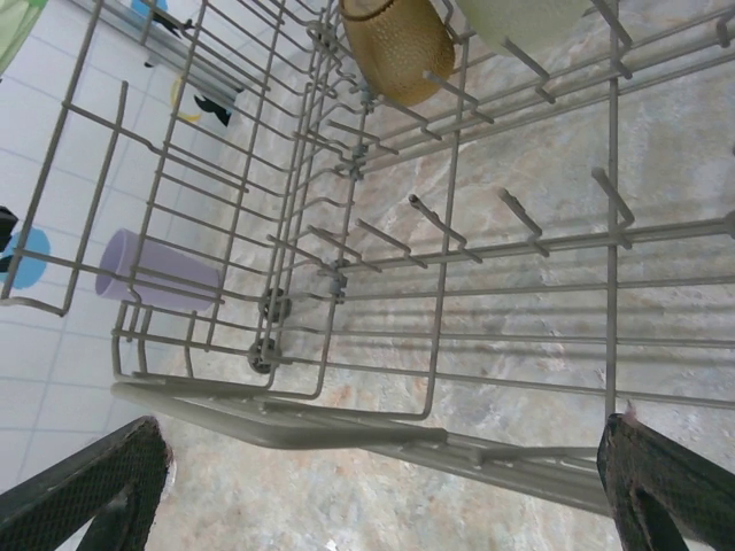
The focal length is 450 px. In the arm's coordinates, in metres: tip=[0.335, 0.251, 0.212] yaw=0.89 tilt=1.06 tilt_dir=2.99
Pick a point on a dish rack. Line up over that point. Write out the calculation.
Dish rack: at (498, 464)
Going straight down, the gripper lands at: (502, 447)
Error right in the image ≈ -0.001 m
Error up in the image ≈ -0.003 m
Image right, in the arm's axes = (cos(yaw), sin(yaw)) = (cos(0.89), sin(0.89)) = (0.629, 0.777)
Image up, in the arm's axes = (-sin(yaw), cos(yaw)) = (-0.777, 0.629)
Move = error right × image right + error up × image up = -0.001 × (0.629, 0.777) + (-0.003) × (-0.777, 0.629) = (0.002, -0.003) m
Goal = tip + move = (0.335, 0.251) + (0.002, -0.003) = (0.337, 0.248) m
Distance to move = √(0.002² + (-0.003)²) = 0.004 m
Already lined up (within 0.02 m)? 0.004 < 0.02, so yes
